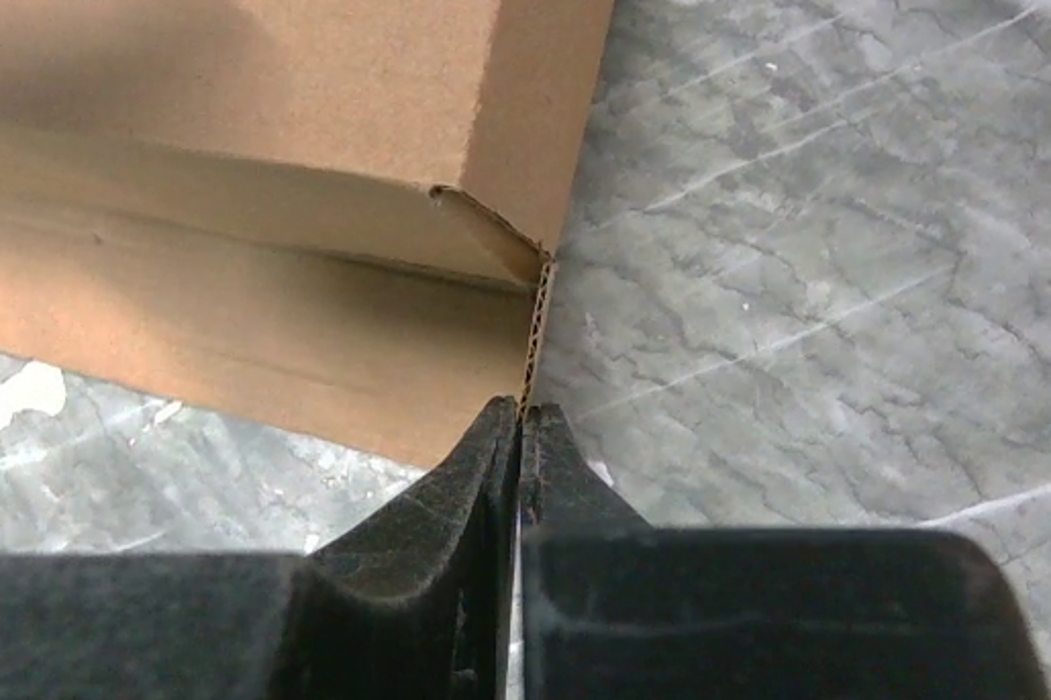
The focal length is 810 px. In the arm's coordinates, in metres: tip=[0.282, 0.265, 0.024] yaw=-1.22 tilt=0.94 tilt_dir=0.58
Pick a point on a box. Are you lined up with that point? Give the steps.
Box: pixel (239, 105)
Spot straight below the gripper: (563, 407)
Error right in the picture ≈ -0.032 m
Error up in the picture ≈ 0.048 m
Picture right, in the arm's axes = (cos(yaw), sin(yaw)) = (cos(-1.22), sin(-1.22)) = (0.344, -0.939)
Picture up, in the arm's axes = (-sin(yaw), cos(yaw)) = (0.939, 0.344)
Move = error right × picture right + error up × picture up = -0.032 × (0.344, -0.939) + 0.048 × (0.939, 0.344) = (0.034, 0.047) m
Target = tip + move = (0.282, 0.265) + (0.034, 0.047) = (0.316, 0.312) m
Length of the move = √(0.034² + 0.047²) = 0.058 m
Lined up (within 0.02 m)? 0.058 ≥ 0.02, so no
